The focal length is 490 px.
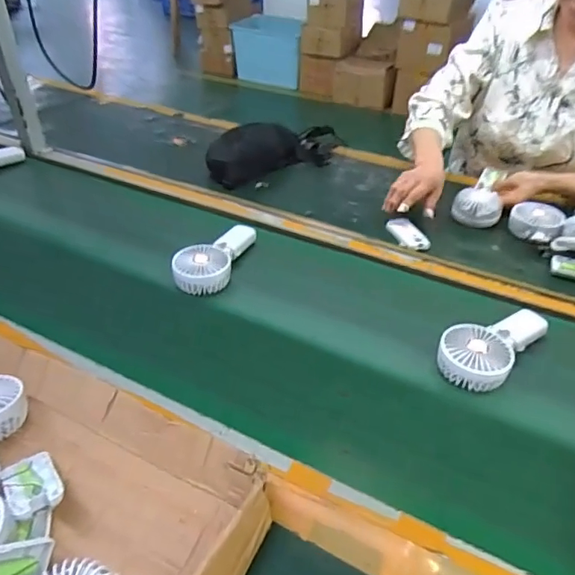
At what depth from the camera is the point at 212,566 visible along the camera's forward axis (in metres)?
0.38

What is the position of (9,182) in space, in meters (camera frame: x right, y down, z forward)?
(-0.629, -0.237, 1.106)

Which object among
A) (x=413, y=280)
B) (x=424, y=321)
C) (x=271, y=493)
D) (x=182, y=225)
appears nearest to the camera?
(x=271, y=493)

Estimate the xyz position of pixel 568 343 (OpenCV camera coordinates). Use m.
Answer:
(0.380, 0.075, 0.660)

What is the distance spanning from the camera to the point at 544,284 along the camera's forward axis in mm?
792

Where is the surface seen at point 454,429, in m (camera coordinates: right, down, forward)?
(0.193, 0.164, 0.566)

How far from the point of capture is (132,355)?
2.086ft

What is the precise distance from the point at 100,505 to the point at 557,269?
0.74m

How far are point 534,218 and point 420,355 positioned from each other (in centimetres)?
41.2

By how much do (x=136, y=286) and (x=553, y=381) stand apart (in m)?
0.58

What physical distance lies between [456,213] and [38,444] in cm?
78.5

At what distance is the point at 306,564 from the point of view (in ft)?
1.48

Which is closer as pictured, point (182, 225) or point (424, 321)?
point (424, 321)

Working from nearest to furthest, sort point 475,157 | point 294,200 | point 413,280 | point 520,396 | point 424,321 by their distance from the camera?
point 520,396 → point 424,321 → point 413,280 → point 294,200 → point 475,157

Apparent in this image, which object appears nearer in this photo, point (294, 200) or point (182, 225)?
point (182, 225)

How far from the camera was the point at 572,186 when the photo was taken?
3.111 ft

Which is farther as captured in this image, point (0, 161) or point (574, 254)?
point (0, 161)

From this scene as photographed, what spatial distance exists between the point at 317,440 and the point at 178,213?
539 mm

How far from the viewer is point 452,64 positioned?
3.395ft

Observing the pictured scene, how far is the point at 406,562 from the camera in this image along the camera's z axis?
44.9 centimetres

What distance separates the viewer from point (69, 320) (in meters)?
0.65

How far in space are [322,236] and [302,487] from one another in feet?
1.62

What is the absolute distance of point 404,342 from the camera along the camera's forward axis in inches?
26.36
